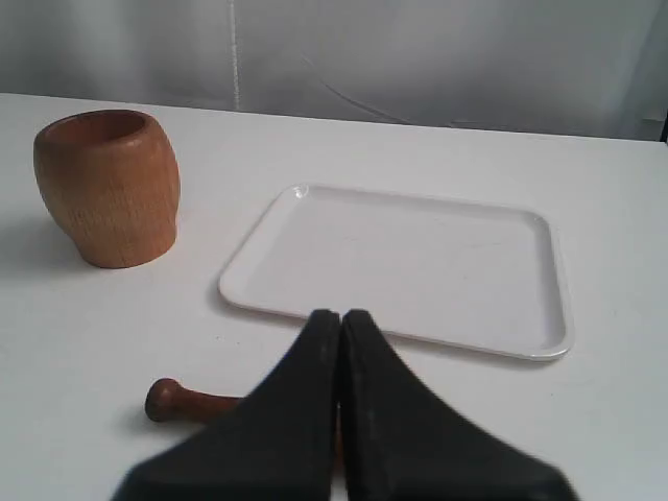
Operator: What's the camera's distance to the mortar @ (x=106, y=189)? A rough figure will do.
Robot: 387 mm.
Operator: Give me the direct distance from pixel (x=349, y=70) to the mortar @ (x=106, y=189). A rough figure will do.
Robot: 489 mm.
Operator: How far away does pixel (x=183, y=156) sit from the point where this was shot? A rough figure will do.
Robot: 627 mm.
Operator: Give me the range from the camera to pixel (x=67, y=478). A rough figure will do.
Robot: 281 mm.
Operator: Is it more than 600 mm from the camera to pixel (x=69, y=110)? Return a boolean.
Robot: True
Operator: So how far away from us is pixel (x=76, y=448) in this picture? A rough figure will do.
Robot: 297 mm.
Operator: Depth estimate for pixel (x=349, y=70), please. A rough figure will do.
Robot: 782 mm.
